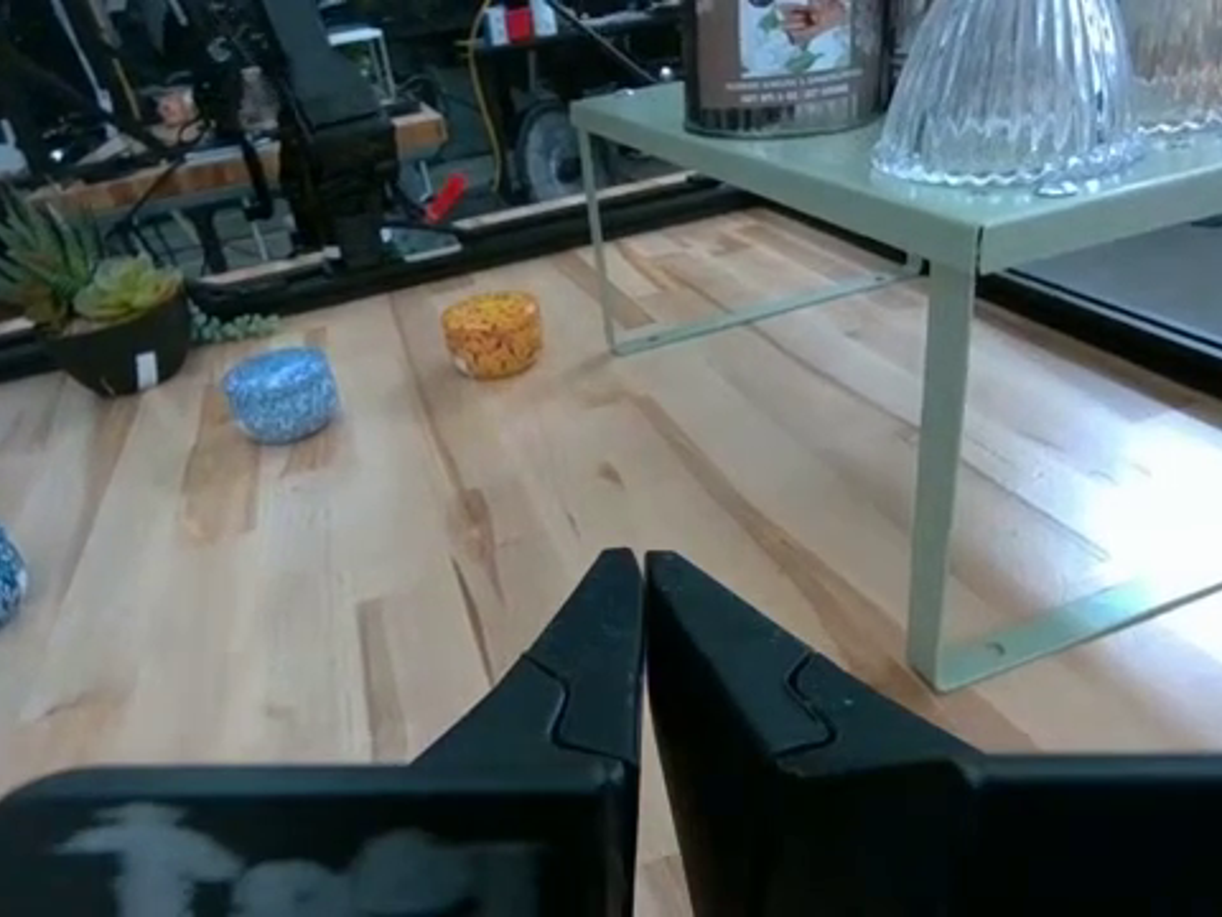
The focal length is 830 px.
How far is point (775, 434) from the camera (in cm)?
41.7
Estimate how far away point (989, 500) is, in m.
0.345
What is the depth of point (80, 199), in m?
1.508
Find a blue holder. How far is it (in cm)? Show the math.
Position in the image: (278, 383)
Edge pixels: (231, 413), (333, 379)
Span in the image = sqrt((333 - 231)^2 + (413 - 379)^2) = 108 px
Real span: about 6.0 cm
Depth = focal length * real span / span in the image = 830 * 6.0 / 108 = 46.1 cm
